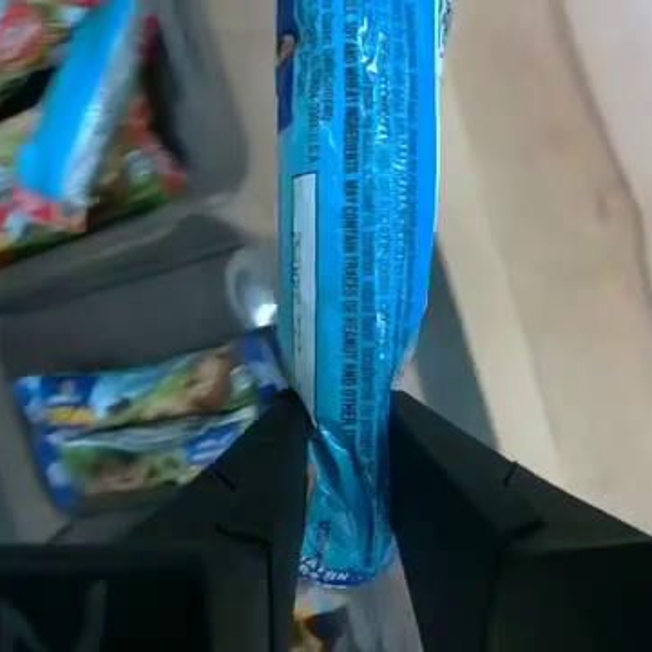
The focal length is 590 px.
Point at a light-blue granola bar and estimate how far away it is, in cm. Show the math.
Position in the image: (355, 236)
Opposite edges: (282, 289), (426, 294)
Size in pixels = √((426 − 282)² + (294 − 289)²) = 144 px
Physical size ≈ 2.4 cm
Depth = focal length × physical size ÷ size in pixels = 590 × 2.4 ÷ 144 = 9.8 cm
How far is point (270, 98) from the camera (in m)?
0.271
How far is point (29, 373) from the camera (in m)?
0.317
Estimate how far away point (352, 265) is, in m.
0.091
